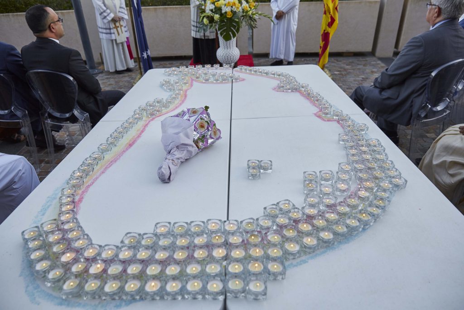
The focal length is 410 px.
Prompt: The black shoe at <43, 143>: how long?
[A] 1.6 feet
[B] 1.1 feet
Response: [B]

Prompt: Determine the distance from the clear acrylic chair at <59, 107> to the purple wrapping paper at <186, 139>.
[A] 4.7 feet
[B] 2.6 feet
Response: [A]

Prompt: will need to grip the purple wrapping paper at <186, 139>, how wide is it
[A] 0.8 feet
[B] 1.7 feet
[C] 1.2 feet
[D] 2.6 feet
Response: [A]

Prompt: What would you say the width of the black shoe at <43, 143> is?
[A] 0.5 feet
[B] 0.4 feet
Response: [B]

